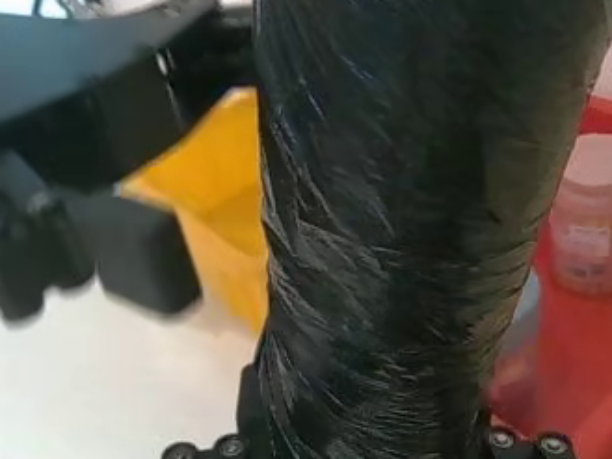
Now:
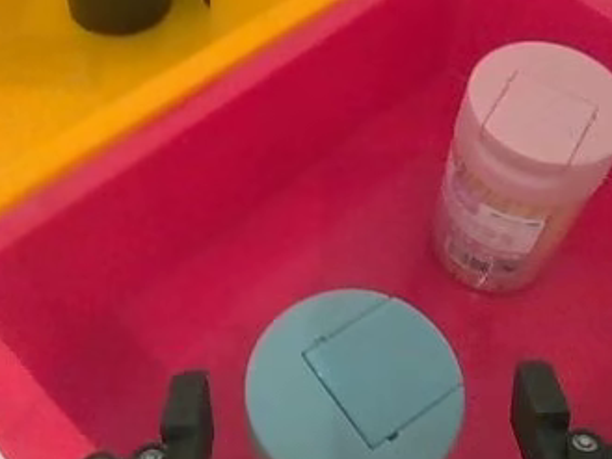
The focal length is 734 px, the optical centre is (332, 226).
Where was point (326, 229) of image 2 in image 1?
hidden
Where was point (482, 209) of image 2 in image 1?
[571, 228]
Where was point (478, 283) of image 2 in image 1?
[590, 292]
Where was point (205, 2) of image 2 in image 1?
hidden
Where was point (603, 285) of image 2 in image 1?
out of view
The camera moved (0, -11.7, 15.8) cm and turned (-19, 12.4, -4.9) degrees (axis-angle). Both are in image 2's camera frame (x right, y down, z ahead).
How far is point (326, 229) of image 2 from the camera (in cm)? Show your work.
In image 1: hidden, so can't triangulate
Depth ≈ 28.1 cm
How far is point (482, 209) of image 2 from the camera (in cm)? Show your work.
In image 1: (571, 228)
Lens distortion: small
Corrected for the turn = (571, 228) rotated by (19, -12.4, 4.9) degrees = (420, -5)
Shift in y = -5 − 209 = -214 px
Pixels from centre = -5 − 226 = -231 px
Depth = (focal length × move down − pixels from centre × move ahead) / shift = (734 × (-11.7) − (-231) × 15.8) / (-214) = (-8587.8 − (-3649.8)) / (-214) = -4938 / (-214) = 23.1 cm
